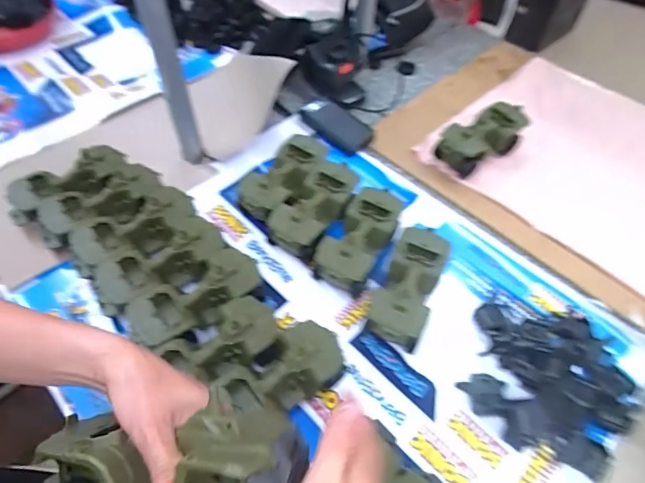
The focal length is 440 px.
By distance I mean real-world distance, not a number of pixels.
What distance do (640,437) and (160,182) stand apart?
756mm

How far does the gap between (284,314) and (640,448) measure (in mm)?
479

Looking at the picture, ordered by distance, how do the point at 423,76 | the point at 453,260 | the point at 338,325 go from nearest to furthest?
the point at 338,325 → the point at 453,260 → the point at 423,76

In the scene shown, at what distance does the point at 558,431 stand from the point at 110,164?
749mm

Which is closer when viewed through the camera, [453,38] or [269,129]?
[269,129]

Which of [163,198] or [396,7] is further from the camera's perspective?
[396,7]

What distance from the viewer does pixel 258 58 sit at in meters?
0.902

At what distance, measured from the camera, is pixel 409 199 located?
30.38 inches

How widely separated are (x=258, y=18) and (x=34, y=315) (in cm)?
92.7

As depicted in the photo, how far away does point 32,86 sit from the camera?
0.937 meters

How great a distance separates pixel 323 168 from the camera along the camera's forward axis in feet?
2.330

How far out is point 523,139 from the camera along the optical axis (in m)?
0.818

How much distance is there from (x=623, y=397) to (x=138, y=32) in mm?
1182

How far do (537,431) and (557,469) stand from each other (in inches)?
1.91

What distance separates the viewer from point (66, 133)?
84.9 cm

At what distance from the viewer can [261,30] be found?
1.029m

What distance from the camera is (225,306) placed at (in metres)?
0.567

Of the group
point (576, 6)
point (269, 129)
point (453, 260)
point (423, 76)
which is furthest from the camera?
point (576, 6)

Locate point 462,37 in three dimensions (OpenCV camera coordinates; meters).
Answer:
(0.346, -0.503, 1.077)

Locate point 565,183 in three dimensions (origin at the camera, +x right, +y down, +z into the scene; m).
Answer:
(0.459, -0.109, 0.823)

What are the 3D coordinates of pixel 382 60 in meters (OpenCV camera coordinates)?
(0.139, -0.422, 1.014)

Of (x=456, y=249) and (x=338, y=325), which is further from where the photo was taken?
(x=456, y=249)

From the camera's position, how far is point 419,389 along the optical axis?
0.576 meters
